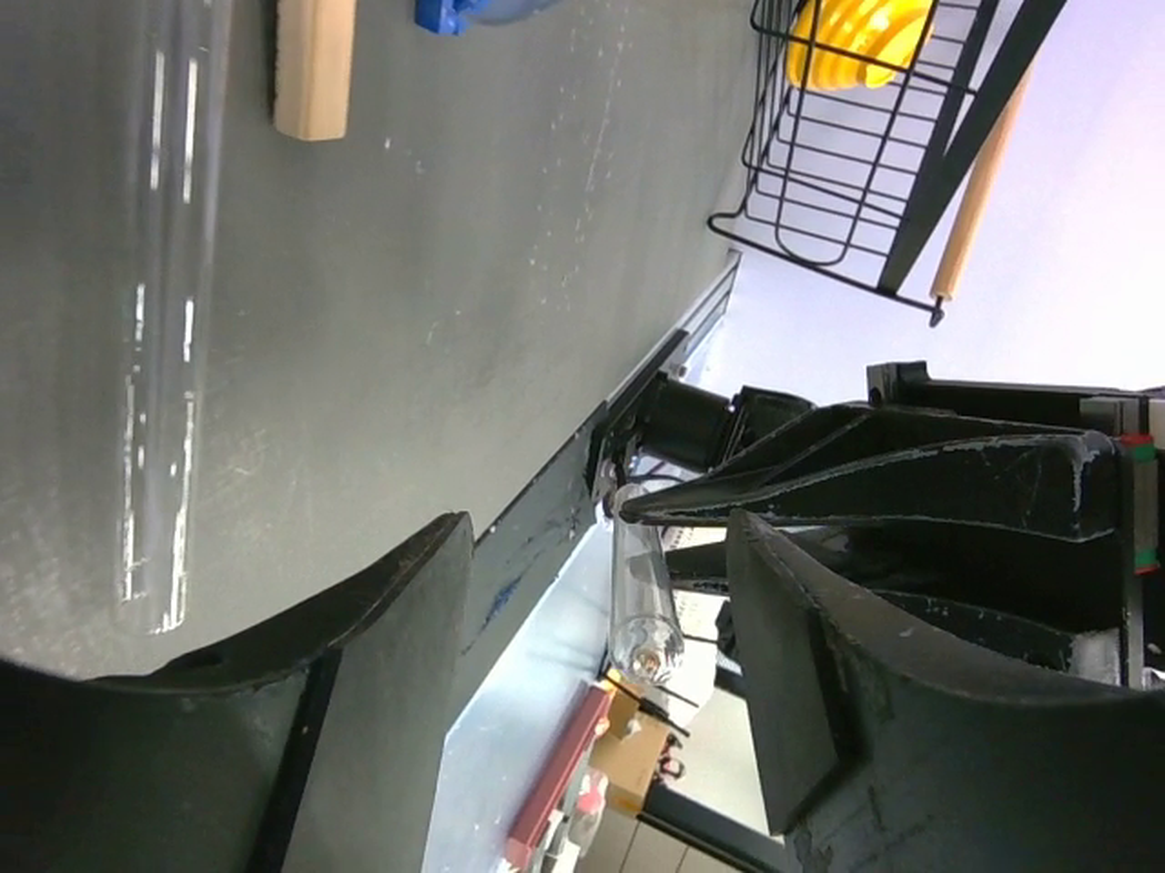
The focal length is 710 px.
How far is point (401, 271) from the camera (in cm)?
20.5
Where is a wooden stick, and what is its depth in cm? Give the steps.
Pixel: (317, 28)
Opposite edges: (277, 67), (350, 71)
Span in pixels = √((350 − 277)² + (71 − 67)²) = 73 px
Physical span ≈ 1.4 cm
Distance = focal length × physical span / span in pixels = 710 × 1.4 / 73 = 13.6 cm
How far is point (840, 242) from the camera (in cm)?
72.0
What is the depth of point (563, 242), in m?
0.31
